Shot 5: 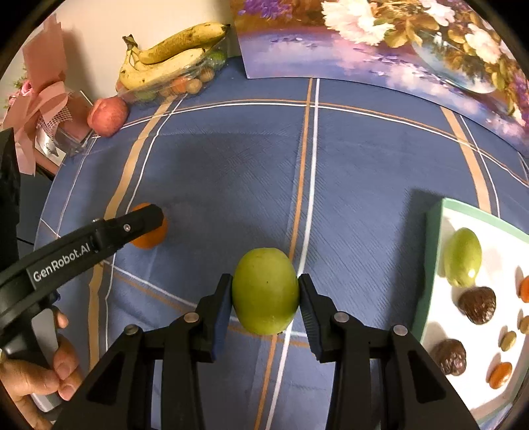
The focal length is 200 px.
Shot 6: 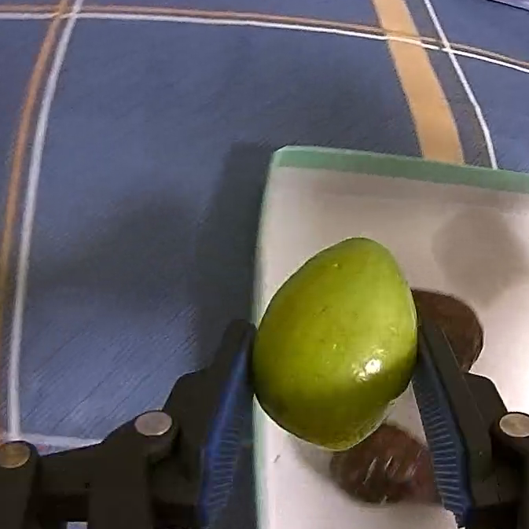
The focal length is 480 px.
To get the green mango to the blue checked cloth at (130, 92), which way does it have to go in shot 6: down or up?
up
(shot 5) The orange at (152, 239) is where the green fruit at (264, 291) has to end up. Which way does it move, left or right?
left
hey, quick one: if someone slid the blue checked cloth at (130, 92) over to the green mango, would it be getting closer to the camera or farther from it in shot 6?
closer
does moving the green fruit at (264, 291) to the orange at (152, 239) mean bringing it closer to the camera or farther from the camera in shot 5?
farther
